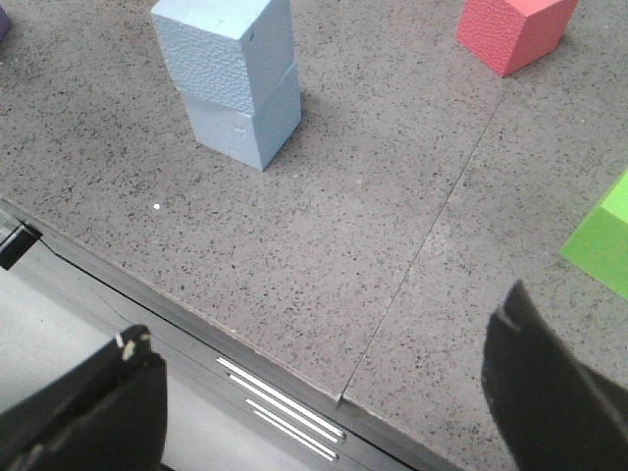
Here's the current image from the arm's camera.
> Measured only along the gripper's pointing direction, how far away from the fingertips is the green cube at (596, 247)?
~17.5 centimeters
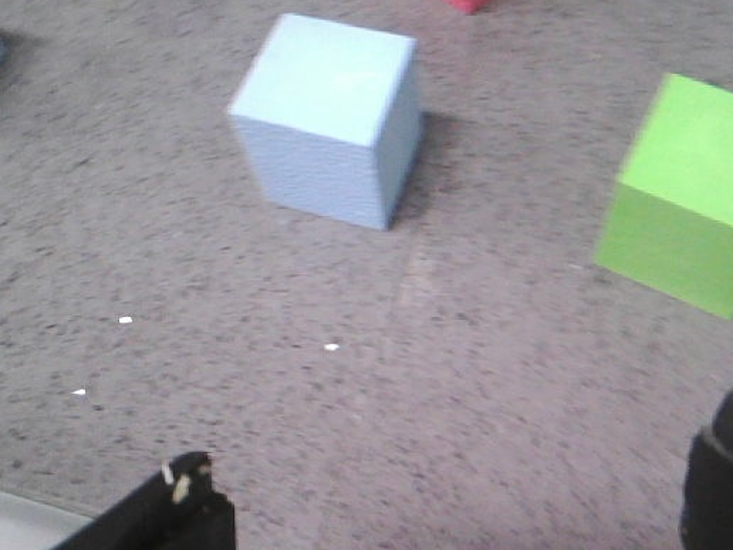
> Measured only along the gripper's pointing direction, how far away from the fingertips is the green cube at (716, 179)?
~15.9 centimeters
